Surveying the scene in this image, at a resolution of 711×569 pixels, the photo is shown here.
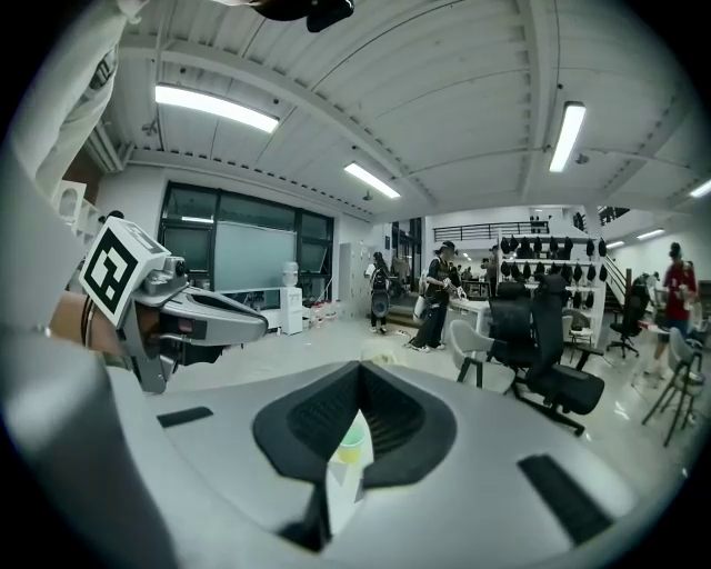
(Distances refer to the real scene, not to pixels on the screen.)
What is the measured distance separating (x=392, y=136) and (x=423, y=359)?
2.952 m

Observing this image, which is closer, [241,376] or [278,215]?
[241,376]

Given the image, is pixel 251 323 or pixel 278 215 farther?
pixel 278 215

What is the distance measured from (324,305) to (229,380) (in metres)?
2.235

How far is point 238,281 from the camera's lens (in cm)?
263.4

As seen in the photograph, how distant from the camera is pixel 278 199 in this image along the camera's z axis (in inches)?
117.73

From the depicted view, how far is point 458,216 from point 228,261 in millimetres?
6382

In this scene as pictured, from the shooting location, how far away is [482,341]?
3.775 ft

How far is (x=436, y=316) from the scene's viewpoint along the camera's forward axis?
2.361 m

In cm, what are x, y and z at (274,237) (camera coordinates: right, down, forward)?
(-175.2, -87.3, 313.6)

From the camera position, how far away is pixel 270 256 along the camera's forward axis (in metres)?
3.097

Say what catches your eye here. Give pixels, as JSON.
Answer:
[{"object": "green cup", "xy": [350, 442]}, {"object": "patterned counter", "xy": [337, 490]}]

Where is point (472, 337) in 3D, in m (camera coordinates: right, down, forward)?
(0.921, 0.473, 1.183)

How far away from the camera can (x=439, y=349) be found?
2.354 m

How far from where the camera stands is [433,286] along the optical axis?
7.726 feet

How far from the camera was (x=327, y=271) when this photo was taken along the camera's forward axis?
13.828 feet

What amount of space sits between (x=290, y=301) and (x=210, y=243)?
67.22 inches

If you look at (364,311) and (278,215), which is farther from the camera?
(364,311)
